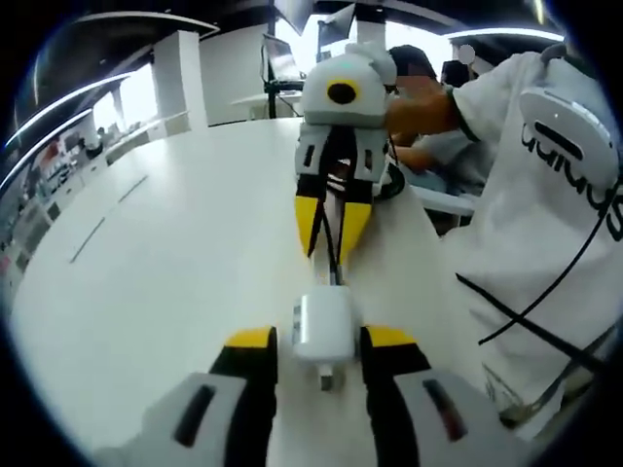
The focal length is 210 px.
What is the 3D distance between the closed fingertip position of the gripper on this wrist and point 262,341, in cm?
4.1

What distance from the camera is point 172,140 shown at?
61.7 centimetres

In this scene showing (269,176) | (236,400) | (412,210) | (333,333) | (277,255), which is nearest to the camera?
(236,400)

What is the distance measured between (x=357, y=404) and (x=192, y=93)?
15.680 feet

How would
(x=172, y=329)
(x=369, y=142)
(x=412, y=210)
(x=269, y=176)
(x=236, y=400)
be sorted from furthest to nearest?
(x=269, y=176)
(x=412, y=210)
(x=369, y=142)
(x=172, y=329)
(x=236, y=400)

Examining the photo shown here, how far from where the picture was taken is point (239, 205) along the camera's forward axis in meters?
0.251

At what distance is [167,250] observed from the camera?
0.629ft

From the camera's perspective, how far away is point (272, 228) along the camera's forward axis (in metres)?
0.219

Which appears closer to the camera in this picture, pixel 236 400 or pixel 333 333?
pixel 236 400

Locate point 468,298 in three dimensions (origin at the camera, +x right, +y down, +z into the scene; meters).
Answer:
(0.207, 0.088, 0.211)

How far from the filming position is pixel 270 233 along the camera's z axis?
213 mm

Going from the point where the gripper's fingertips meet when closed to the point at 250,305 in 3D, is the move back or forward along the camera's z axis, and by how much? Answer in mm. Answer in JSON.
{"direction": "forward", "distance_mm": 26}

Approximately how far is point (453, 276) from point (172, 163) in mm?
589

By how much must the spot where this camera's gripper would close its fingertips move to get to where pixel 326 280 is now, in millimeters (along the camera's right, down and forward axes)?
(12, -10, 45)

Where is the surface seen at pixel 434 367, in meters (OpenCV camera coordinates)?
(0.086, 0.097, 0.106)

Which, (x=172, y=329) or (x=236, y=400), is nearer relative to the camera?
(x=236, y=400)

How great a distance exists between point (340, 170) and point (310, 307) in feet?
0.457

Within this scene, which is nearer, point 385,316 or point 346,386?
point 346,386

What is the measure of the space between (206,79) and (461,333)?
19.608 feet

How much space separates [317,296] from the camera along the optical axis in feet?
0.376

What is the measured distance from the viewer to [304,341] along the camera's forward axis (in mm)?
95

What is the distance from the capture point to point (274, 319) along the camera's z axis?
0.467 feet

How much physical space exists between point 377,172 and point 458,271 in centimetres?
19.9

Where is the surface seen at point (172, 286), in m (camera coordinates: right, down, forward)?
(-0.137, 0.051, 0.158)

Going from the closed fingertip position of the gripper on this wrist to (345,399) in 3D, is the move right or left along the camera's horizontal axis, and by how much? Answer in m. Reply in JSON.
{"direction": "right", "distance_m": 0.021}

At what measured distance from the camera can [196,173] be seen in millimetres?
338

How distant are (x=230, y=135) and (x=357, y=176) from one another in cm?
53.3
